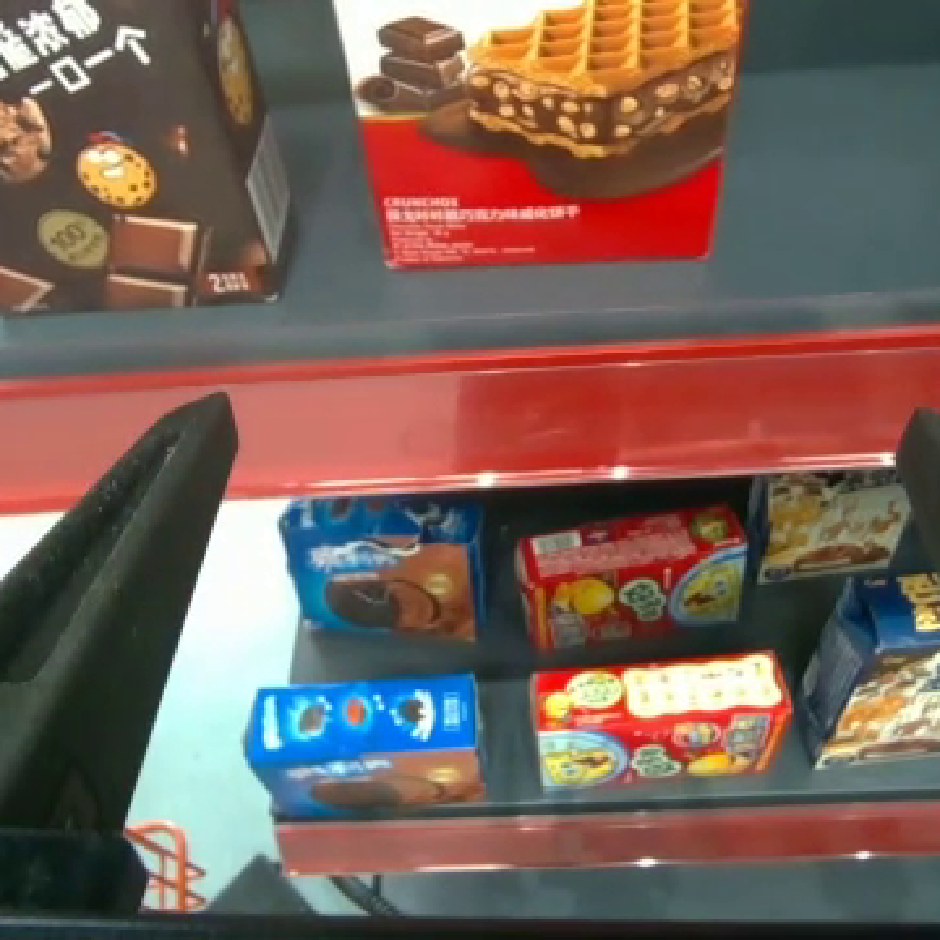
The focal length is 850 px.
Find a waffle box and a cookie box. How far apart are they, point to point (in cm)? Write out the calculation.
Waffle box: pixel (66, 121), depth ≈ 18.9 cm
Cookie box: pixel (688, 716), depth ≈ 42.8 cm
Gap across the image ≈ 27.7 cm
Depth gap = 42.8 − 18.9 = 23.9 cm
Total distance = √(gap across the image² + depth gap²) = √(27.7² + 23.9²) = 36.6 cm
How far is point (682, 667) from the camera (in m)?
0.442
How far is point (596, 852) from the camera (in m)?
0.480
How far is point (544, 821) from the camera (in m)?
0.467
